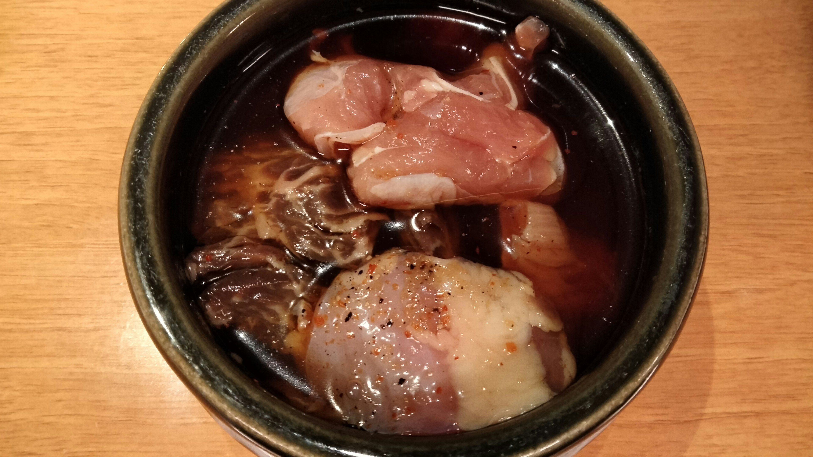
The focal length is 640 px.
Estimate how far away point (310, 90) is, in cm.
14.6
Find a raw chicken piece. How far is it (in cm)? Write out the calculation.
Location: (428, 129)
Edges: (284, 105), (560, 151)
Span in the image = √((560 - 284)² + (151 - 105)²) = 280 px
Actual span ≈ 6.2 cm
Depth = focal length · actual span / span in the image = 640 · 6.2 / 280 = 14.2 cm
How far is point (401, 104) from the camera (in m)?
0.147
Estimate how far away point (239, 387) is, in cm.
10.6
